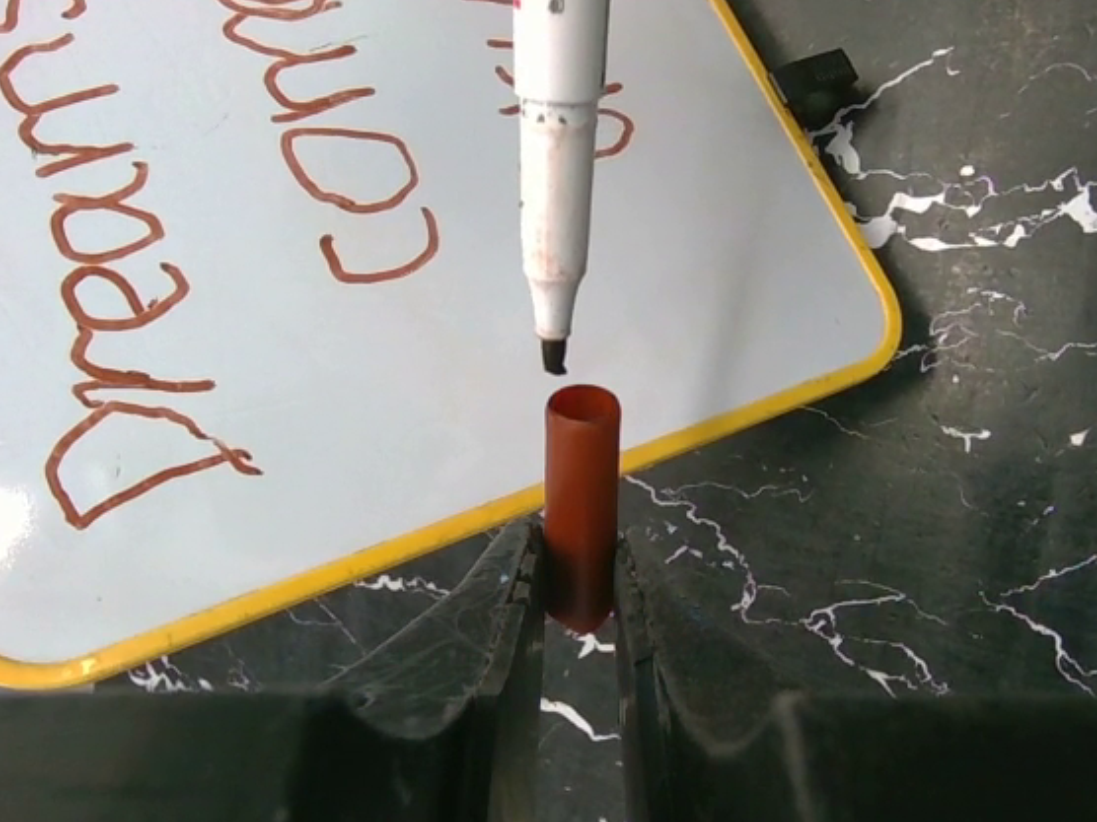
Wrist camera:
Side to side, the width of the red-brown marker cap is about 0.010 m.
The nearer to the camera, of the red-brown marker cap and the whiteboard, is the red-brown marker cap.
